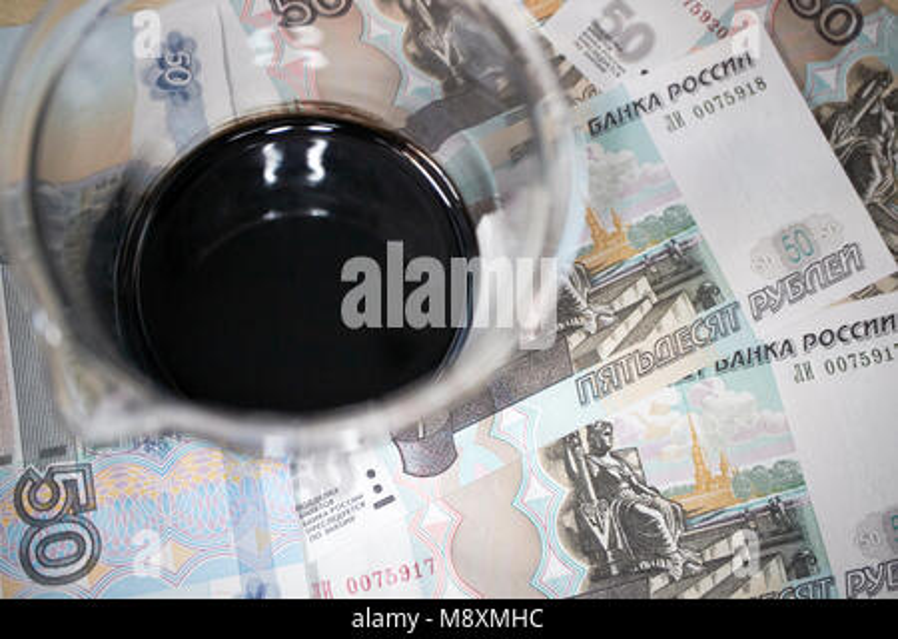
Looking through the camera, the dark liquid in glass at x=284, y=264 is about 33 cm away.
The photo places the surface at x=583, y=88 at a depth of 35 cm.
The actual distance between the dark liquid in glass at x=284, y=264 and the banknote at x=613, y=510 is close to 9 cm.
The banknote at x=613, y=510 is at a depth of 34 cm.
Looking through the camera, the surface at x=290, y=134 is about 34 cm away.
The depth of the surface at x=697, y=430 is 34 cm.
